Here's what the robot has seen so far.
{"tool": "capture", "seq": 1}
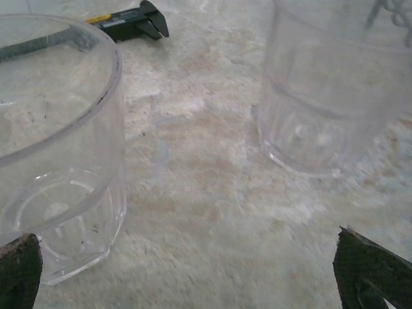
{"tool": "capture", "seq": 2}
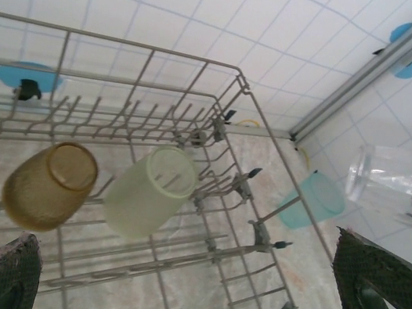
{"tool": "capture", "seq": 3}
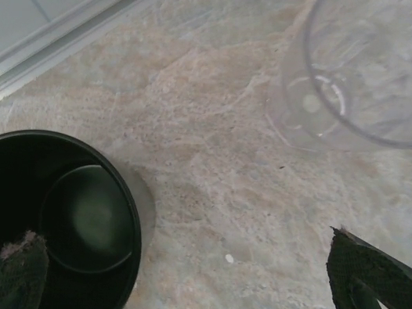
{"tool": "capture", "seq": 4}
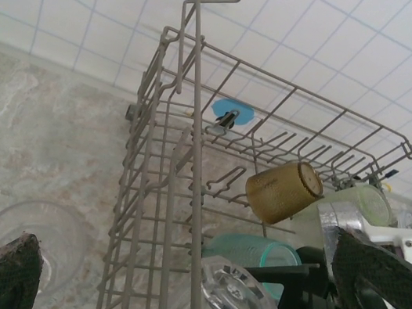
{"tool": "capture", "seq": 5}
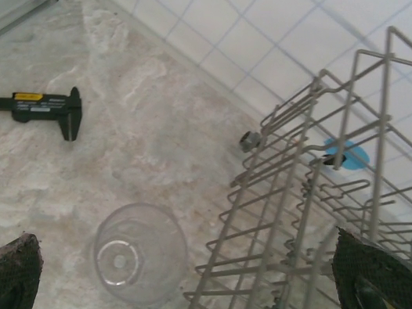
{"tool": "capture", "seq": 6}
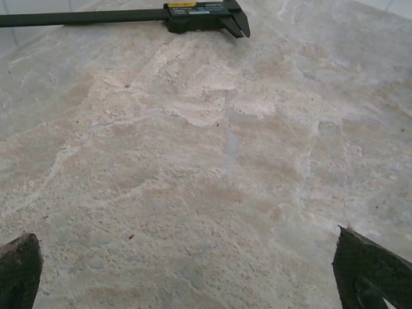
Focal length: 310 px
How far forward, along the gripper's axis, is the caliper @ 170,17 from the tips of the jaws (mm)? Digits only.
232

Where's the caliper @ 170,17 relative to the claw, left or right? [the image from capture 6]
left

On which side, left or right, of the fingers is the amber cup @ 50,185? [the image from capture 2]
left

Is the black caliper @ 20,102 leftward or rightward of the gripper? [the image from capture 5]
left

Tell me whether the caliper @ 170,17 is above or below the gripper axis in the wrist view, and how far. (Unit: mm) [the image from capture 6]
47 up

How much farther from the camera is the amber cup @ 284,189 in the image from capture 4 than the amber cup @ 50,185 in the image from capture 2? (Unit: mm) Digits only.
127

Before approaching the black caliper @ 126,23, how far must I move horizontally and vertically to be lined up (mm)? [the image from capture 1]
54 to the left, 42 up

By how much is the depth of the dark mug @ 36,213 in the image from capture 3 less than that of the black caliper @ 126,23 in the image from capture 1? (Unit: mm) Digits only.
83

